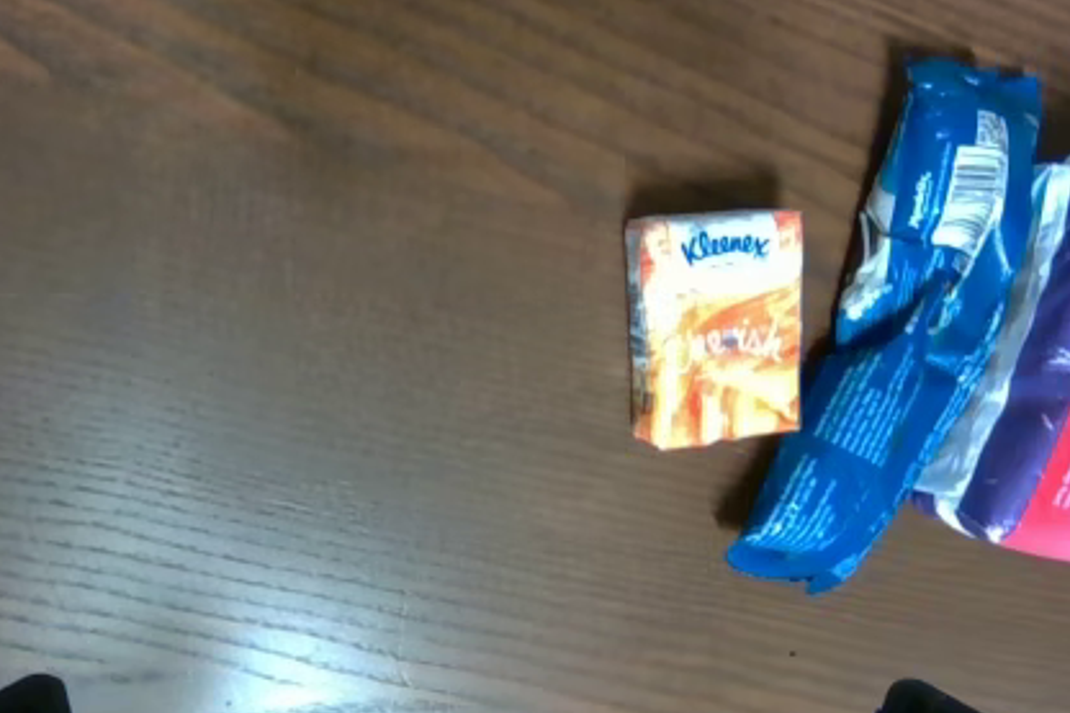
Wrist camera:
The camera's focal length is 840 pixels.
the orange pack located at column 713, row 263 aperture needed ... 55 mm
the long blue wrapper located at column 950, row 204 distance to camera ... 268 mm
